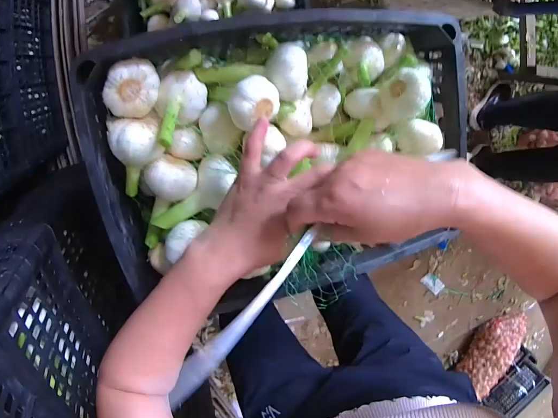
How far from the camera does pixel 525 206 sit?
20.6 centimetres

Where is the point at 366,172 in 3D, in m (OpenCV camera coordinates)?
(0.058, -0.024, 0.212)

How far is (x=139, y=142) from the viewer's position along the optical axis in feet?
0.93

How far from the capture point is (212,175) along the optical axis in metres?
0.34

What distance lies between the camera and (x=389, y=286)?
4.519 feet

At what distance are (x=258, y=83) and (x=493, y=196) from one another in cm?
21.5

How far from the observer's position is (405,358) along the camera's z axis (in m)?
0.48

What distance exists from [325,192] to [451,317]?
1821mm

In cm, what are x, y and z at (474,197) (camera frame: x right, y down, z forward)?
(13.0, -0.6, 19.6)

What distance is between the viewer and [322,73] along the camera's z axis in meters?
0.33

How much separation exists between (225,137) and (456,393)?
0.47 metres

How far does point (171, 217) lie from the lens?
34.7 cm

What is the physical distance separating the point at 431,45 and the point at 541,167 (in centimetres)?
123.6

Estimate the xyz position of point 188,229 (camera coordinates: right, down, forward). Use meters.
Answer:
(-0.093, 0.022, 0.331)

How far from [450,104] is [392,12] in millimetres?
143

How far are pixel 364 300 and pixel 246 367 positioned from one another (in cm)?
28.5

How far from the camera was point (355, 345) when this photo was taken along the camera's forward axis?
1.826 ft

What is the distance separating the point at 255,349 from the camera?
51.2 cm
